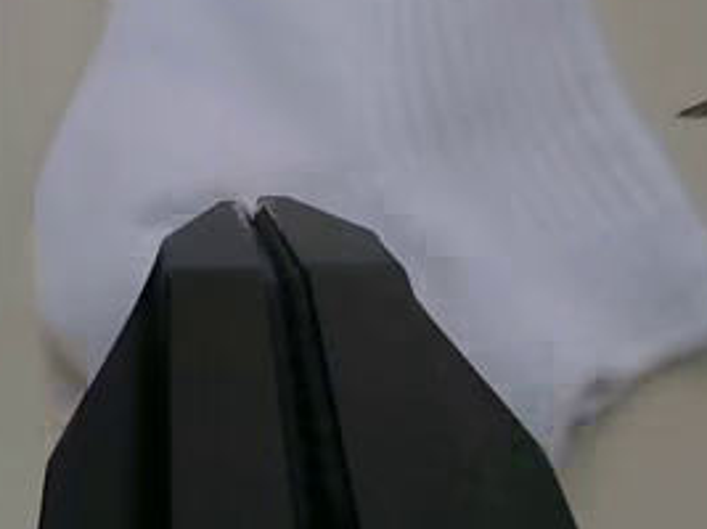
distance from camera to point (316, 329) in cm? Reply in plain English.
The depth of point (316, 329) is 7.2 cm.

distance from camera to point (395, 199) in cm? Reply in plain English.
The depth of point (395, 199) is 13.3 cm.

distance from camera to point (168, 279) in cm? Reply in plain English.
The depth of point (168, 279) is 7.4 cm.

distance from camera to point (565, 236) in cm? Reply in plain English.
The depth of point (565, 236) is 13.6 cm.

distance from camera to point (70, 355) in cm? Reply in plain English.
The depth of point (70, 355) is 13.3 cm.

distance from camera to point (173, 286) in cm? Reply in plain English.
The depth of point (173, 286) is 7.3 cm.

In this picture, how far from the camera is point (141, 207) in cm? Reply in plain English.
Along the camera's viewing axis, point (141, 207) is 13.0 cm out.

